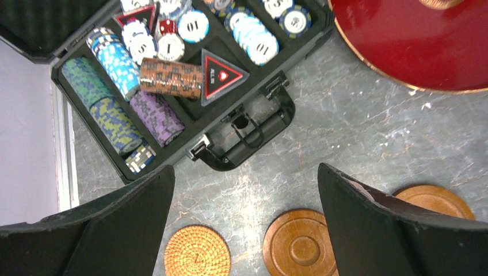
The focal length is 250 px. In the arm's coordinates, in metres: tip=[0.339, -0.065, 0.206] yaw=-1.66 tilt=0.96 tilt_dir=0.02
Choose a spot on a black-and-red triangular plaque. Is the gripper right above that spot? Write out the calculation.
Black-and-red triangular plaque: at (224, 76)
Going straight down, the gripper lands at: (268, 162)
Offset right in the image ≈ -0.048 m
Offset up in the image ≈ 0.107 m
Image right, in the arm's axes = (cos(yaw), sin(yaw)) = (cos(-1.66), sin(-1.66)) = (-0.089, -0.996)
Image up, in the arm's axes = (-sin(yaw), cos(yaw)) = (0.996, -0.089)
Move = offset right × image right + offset up × image up = -0.048 × (-0.089, -0.996) + 0.107 × (0.996, -0.089) = (0.111, 0.038) m
New position = tip + move = (0.339, -0.065) + (0.111, 0.038) = (0.450, -0.027) m
Distance to move = √(0.111² + 0.038²) = 0.117 m
Lined up (within 0.02 m)? 0.117 ≥ 0.02, so no
